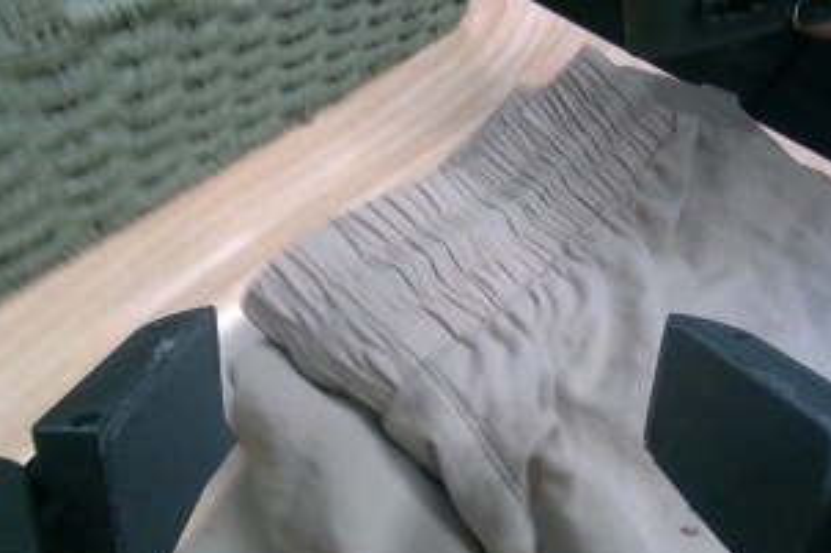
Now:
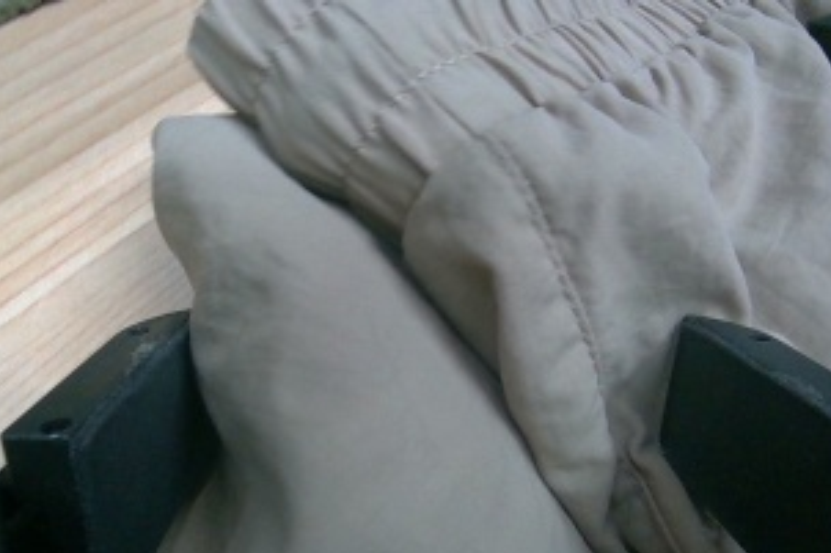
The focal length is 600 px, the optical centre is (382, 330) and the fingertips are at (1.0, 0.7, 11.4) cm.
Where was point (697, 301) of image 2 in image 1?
[560, 450]
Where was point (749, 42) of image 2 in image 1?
[596, 259]
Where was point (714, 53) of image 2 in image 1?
[572, 270]
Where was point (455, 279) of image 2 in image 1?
[417, 442]
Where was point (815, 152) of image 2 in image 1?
[639, 337]
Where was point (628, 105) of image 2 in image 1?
[511, 331]
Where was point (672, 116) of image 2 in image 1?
[538, 332]
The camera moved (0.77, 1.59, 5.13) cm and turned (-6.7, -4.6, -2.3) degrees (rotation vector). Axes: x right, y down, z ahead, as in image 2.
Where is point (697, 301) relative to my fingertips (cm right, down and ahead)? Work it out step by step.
In image 1: (560, 450)
Lens distortion: small
Without the rotation = (560, 450) rotated by (6.7, 4.6, 2.3) degrees = (607, 389)
Parallax in x = 607 - 697 = -90 px
Pixels from centre = 607 - 382 = 225 px
Depth = (focal length * move right - pixels from centre * move ahead) / parallax = (600 * 0.77 - 225 * 5.13) / (-90) = (462 - 1154.25) / (-90) = -692.25 / (-90) = 7.7 cm
Right of the camera = (x - centre x) * depth / focal length = (697 - 382) * 7.7 / 600 = 4.0 cm
Down from the camera = (y - centre y) * depth / focal length = (301 - 330) * 7.7 / 600 = -0.4 cm
Offset = (right, down, depth) - fingertips = (4.0, -0.4, 7.7) - (1.0, 0.7, 11.4) = (3.0, -1.1, -3.7) cm
Would closing now pinch that exact spot? no
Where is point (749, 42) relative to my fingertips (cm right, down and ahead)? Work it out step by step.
In image 1: (596, 259)
Lens distortion: small
Without the rotation = (596, 259) rotated by (6.7, 4.6, 2.3) degrees = (662, 193)
Parallax in y = 193 - 42 = 151 px
Pixels from centre = 193 - 330 = -137 px
Depth = (focal length * move down - pixels from centre * move ahead) / parallax = (600 * 1.59 - (-137) * 5.13) / 151 = (954 - (-702.81)) / 151 = 1656.81 / 151 = 11.0 cm
Right of the camera = (x - centre x) * depth / focal length = (749 - 382) * 11.0 / 600 = 6.7 cm
Down from the camera = (y - centre y) * depth / focal length = (42 - 330) * 11.0 / 600 = -5.3 cm
Offset = (right, down, depth) - fingertips = (6.7, -5.3, 11.0) - (1.0, 0.7, 11.4) = (5.7, -6.0, -0.4) cm
Would closing now pinch that exact spot? no
